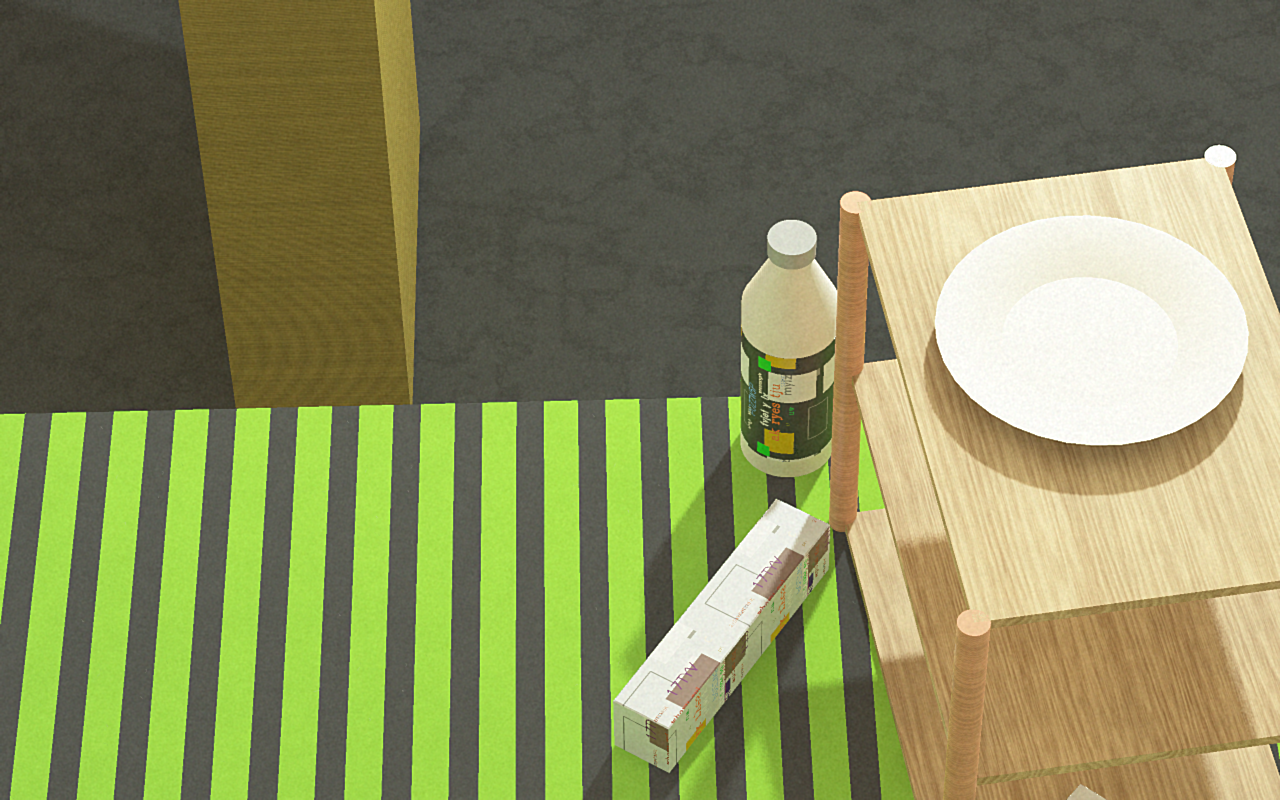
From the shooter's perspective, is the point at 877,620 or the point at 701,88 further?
the point at 701,88

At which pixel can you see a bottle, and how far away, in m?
(788, 357), 2.362 m

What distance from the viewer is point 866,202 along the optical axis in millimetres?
2206

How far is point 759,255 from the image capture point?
3.679 metres

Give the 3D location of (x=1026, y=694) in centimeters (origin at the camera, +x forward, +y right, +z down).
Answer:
(214.4, 21.8, 16.6)

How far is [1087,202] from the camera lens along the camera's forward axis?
2.203 metres

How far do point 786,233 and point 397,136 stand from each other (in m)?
1.139

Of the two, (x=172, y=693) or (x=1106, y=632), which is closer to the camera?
(x=1106, y=632)

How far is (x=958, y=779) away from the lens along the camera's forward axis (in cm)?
209.0

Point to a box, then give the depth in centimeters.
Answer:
(721,635), 230.5 centimeters

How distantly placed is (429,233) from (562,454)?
1.267m

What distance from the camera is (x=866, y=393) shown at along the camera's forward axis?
229.6 centimetres

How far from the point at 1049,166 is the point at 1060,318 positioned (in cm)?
163.6

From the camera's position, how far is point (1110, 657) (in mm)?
2160

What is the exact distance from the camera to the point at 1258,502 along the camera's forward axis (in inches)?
80.75

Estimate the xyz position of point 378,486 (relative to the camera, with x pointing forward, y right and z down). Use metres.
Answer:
(2.447, -0.168, 0.056)

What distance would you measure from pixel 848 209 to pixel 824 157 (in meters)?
1.572

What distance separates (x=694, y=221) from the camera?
3711 millimetres
